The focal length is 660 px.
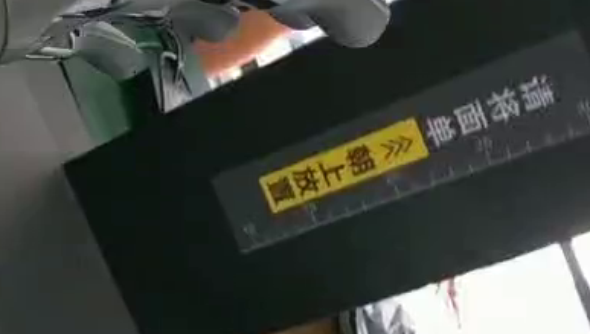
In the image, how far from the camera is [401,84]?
33.2 centimetres

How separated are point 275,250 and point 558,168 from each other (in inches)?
5.60

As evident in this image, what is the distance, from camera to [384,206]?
13.33 inches

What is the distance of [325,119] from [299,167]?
2.7cm

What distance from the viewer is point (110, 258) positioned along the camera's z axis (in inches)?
14.69

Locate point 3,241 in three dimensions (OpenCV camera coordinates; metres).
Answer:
(-0.146, 0.037, 0.316)

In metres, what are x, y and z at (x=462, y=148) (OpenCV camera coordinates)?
(0.079, -0.008, 0.330)

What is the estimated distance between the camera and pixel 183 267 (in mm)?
363

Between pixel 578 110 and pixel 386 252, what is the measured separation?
0.110 meters

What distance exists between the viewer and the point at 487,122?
12.87 inches

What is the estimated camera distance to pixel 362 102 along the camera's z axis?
1.101 feet

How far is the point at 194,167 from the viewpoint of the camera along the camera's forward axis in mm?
354

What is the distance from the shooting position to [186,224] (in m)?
0.359

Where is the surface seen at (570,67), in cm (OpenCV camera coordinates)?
(12.4, -4.5, 31.9)

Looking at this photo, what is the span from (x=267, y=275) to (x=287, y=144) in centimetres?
7.1

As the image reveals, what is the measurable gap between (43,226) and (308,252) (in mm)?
144

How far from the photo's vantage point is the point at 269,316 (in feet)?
1.171

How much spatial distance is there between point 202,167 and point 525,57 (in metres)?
0.166
